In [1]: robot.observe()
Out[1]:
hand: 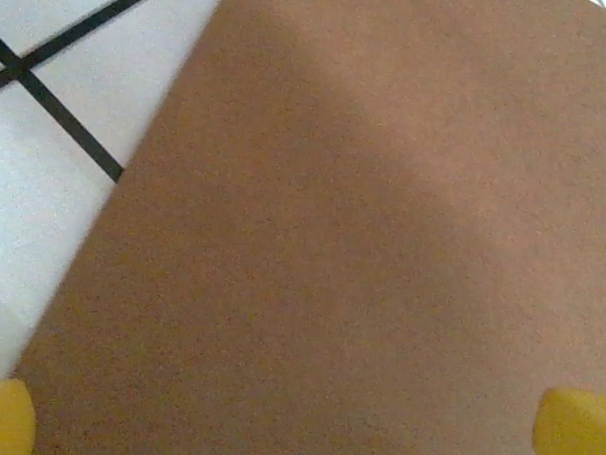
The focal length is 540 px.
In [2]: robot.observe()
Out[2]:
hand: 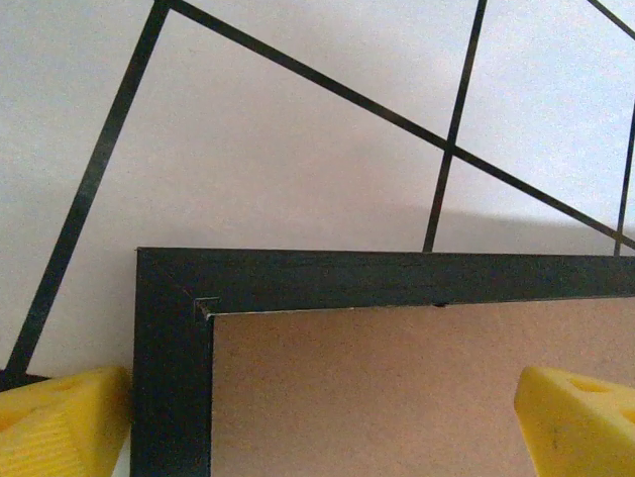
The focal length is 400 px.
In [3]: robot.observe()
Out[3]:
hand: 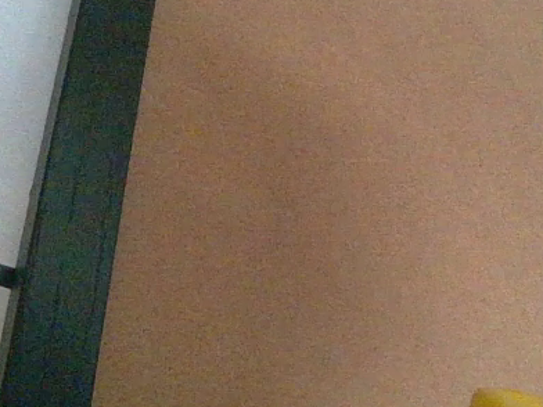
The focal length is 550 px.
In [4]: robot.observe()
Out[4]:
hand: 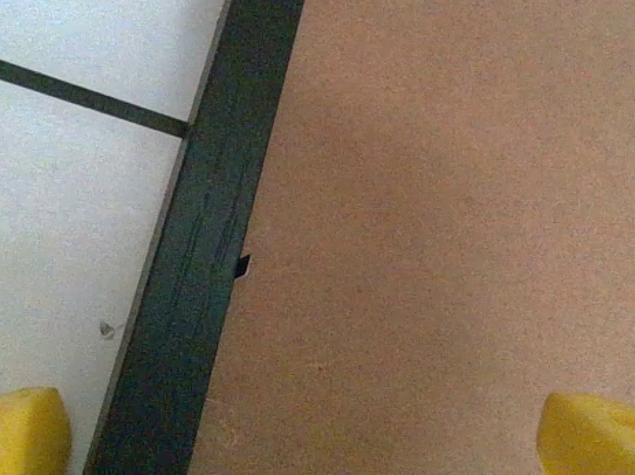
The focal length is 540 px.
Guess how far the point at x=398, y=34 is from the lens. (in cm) 14.3 cm
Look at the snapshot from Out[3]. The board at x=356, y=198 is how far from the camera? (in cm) 15.7 cm
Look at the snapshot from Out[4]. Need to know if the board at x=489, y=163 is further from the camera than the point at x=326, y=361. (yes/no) Yes
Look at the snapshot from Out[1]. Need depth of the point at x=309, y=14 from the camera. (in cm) 16.5 cm
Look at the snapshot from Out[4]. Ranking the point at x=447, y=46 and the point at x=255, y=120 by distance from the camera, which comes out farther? The point at x=447, y=46
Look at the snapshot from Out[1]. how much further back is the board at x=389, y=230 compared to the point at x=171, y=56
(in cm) 2.6 cm
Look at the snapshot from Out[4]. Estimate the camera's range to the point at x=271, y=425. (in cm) 10.5 cm
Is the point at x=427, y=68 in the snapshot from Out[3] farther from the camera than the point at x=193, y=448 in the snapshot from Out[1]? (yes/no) Yes
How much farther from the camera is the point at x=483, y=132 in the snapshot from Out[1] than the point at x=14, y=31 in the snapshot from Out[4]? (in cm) 9.3 cm
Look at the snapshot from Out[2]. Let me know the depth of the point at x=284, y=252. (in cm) 11.2 cm
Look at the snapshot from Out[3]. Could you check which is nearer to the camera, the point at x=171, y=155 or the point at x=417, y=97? The point at x=171, y=155
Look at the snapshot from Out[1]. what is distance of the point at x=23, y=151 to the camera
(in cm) 10.8 cm
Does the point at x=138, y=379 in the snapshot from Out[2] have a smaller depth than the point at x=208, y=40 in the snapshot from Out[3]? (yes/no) Yes
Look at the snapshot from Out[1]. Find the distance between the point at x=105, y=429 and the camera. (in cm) 10.5 cm
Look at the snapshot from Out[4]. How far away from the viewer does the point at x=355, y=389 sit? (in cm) 11.5 cm
